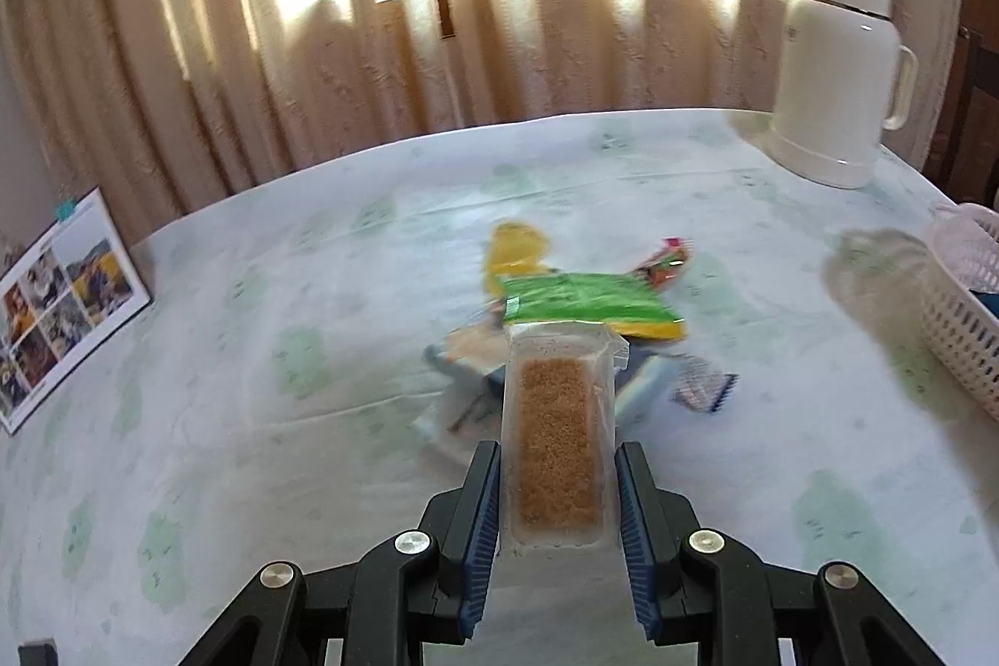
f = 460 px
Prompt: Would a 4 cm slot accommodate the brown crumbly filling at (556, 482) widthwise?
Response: Yes

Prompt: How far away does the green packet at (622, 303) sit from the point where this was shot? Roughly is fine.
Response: Approximately 23 cm.

